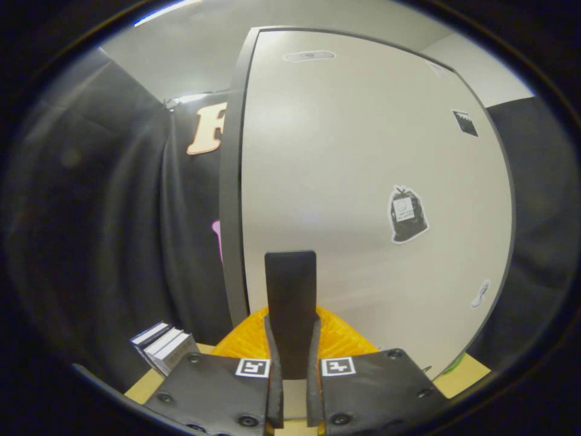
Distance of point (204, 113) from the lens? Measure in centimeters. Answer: roughly 73.4 centimeters
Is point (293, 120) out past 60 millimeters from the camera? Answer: yep
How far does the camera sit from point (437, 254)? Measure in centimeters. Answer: roughly 14.7 centimeters
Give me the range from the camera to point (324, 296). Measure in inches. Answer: roughly 5.7 inches
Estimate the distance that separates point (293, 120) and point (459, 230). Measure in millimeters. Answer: roughly 200 millimeters
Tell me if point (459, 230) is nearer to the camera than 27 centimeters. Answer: yep
